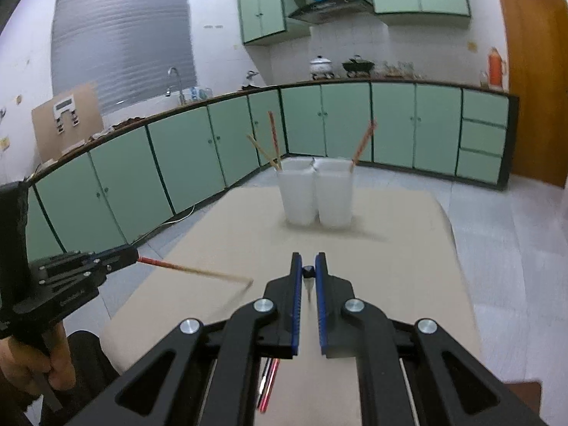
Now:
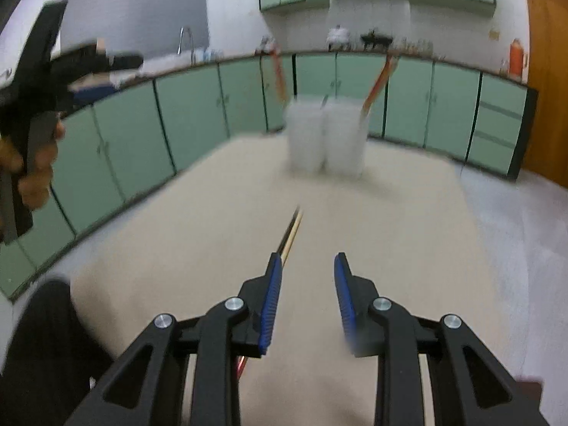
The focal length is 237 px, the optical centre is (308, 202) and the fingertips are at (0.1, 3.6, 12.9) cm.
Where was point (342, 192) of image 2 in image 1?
[336, 239]
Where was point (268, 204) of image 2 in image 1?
[270, 259]
